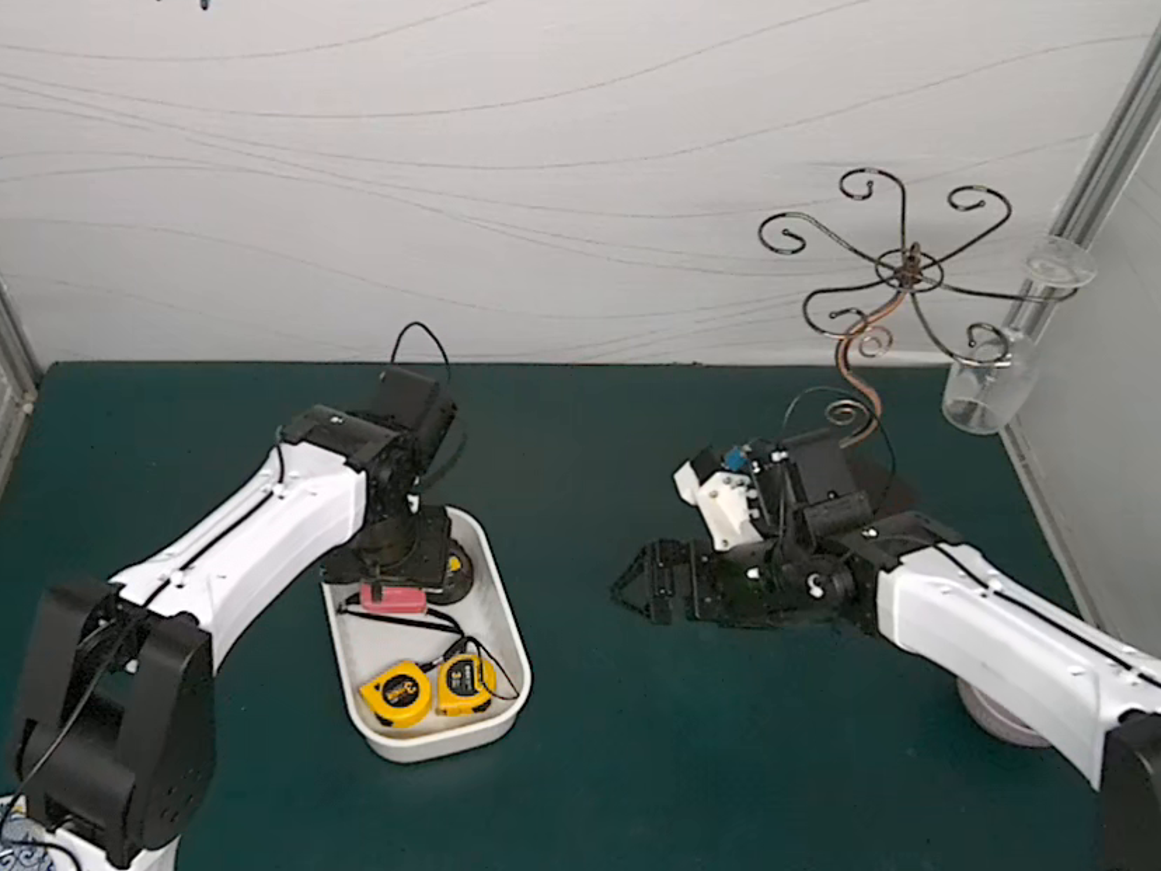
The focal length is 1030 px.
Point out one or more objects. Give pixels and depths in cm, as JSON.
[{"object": "black yellow tape measure", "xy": [466, 682], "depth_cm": 94.1}, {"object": "brown metal jewelry stand", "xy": [857, 306], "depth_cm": 82.7}, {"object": "clear glass cup", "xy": [996, 370], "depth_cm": 92.2}]
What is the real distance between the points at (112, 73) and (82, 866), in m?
0.737
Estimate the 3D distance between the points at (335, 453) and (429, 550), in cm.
19.6
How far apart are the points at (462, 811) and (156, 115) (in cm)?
72.2
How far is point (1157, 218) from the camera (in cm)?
101.0
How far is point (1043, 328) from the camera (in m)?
1.193
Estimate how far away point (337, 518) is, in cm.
64.6
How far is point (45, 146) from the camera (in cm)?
101.9
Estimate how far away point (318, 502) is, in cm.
62.5
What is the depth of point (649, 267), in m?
1.199
